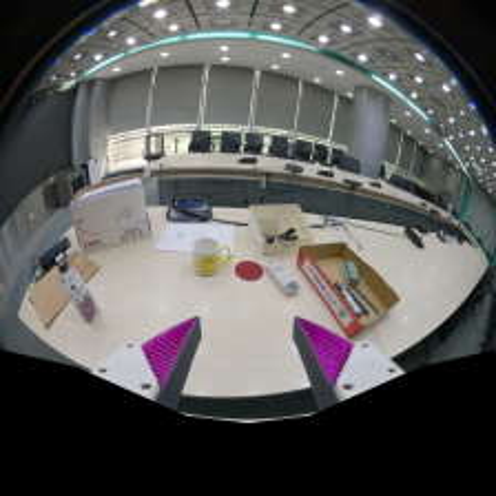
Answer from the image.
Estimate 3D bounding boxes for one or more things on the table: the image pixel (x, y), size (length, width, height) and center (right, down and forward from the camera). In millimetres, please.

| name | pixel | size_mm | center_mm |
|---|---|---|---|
| white remote control | [288, 286] | [135, 48, 27] | [100, 92, 583] |

